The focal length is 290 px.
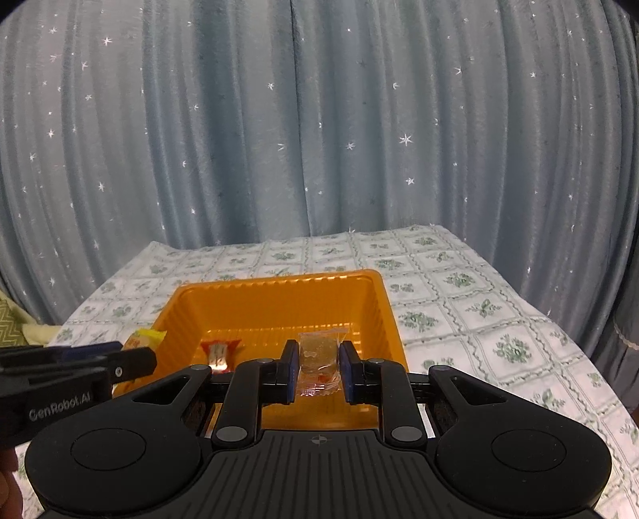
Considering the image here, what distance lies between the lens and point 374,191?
28.90 inches

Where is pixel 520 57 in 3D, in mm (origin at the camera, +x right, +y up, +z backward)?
(539, 586, -495)

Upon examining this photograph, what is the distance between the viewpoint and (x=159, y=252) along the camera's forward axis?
690 millimetres

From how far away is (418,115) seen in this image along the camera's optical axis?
23.64 inches

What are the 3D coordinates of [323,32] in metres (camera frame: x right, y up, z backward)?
(0.010, 0.559, -0.517)

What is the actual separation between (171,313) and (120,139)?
23.27 inches

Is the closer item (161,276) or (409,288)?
(409,288)

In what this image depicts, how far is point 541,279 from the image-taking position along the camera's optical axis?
910 millimetres

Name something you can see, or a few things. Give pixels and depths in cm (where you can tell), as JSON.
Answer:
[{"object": "red-and-white wrapped bar", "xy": [219, 351], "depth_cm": 32.0}, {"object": "yellowish cushion", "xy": [16, 323]}, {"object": "orange plastic tray", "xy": [383, 304], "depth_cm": 31.6}, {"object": "clear-wrapped amber sweet", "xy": [318, 353]}]

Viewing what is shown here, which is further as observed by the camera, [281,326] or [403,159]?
[403,159]

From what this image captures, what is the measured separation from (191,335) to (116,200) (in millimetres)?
591

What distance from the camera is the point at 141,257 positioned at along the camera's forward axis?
2.166 feet

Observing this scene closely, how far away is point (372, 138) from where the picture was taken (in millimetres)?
672

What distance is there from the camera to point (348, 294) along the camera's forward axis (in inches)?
14.83

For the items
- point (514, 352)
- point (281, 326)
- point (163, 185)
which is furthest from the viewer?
point (163, 185)

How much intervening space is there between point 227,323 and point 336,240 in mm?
350

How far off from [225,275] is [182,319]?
0.21m

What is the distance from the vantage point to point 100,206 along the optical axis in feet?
2.25
